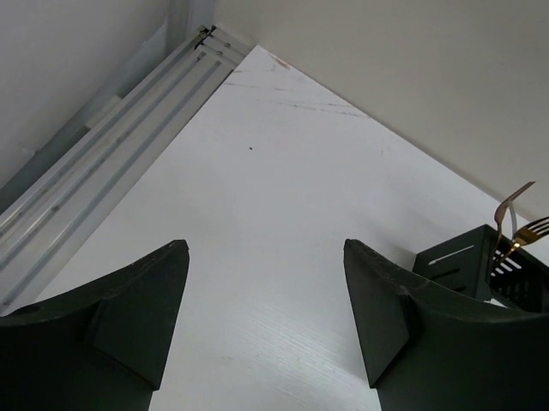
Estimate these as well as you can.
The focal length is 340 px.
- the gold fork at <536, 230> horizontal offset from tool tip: 0.302m right
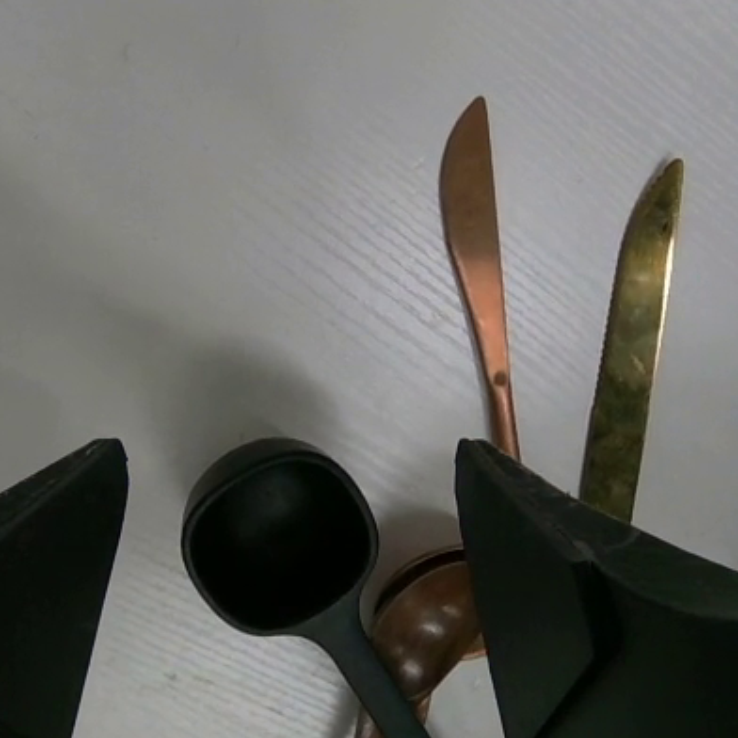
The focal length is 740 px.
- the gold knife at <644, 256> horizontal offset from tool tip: 0.100m right
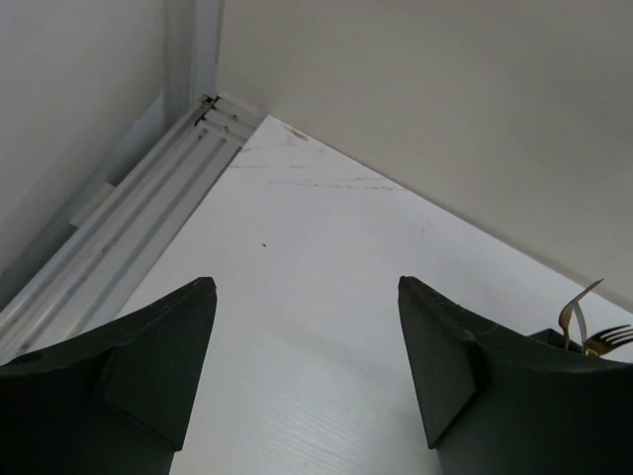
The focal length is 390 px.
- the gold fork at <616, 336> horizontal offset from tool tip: 0.284m right
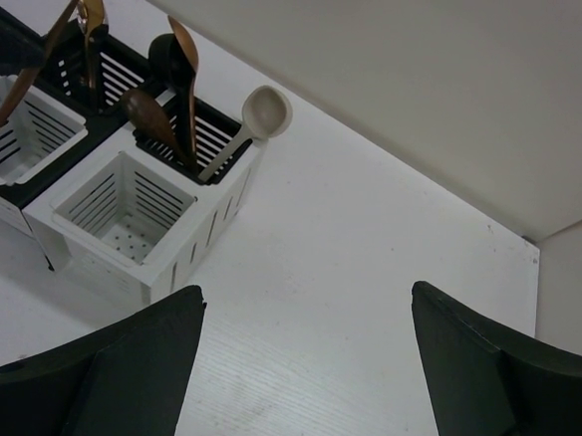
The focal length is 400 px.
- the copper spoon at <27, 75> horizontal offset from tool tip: 0.190m left
